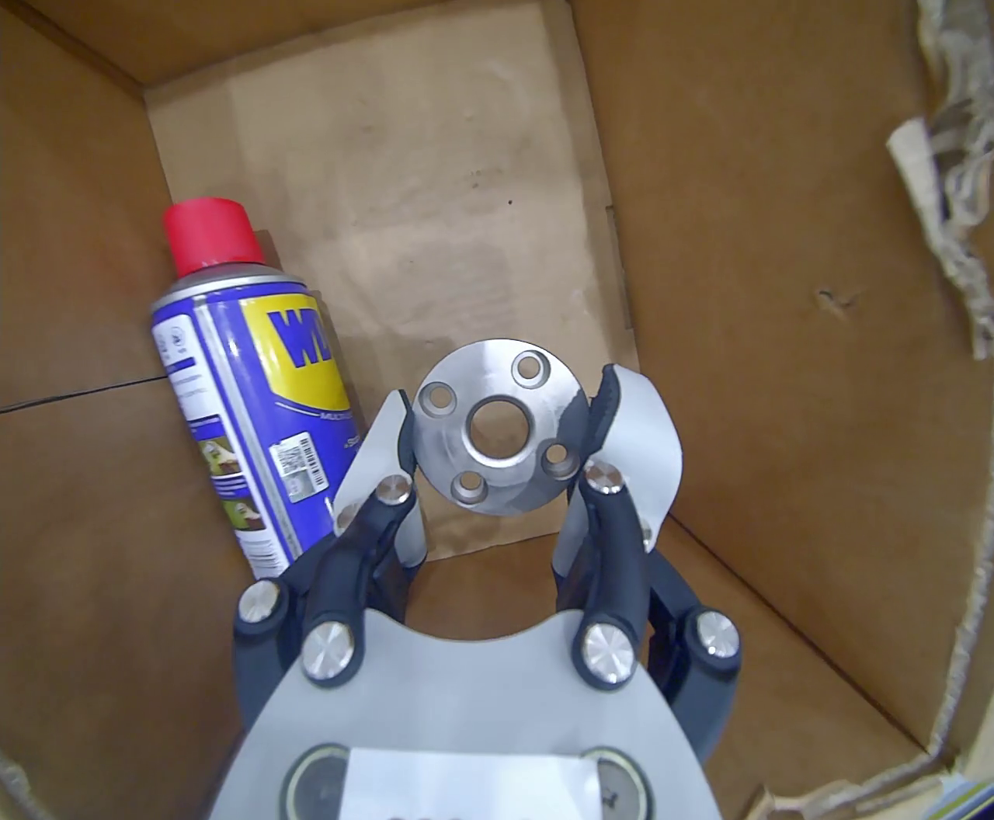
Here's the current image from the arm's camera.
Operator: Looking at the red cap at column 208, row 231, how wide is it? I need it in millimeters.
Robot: 31 millimeters
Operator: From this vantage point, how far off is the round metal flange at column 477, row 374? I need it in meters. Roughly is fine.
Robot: 0.12 meters
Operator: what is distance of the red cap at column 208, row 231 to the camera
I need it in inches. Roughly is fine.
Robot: 6 inches
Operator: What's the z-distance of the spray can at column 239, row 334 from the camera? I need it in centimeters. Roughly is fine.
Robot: 13 centimeters
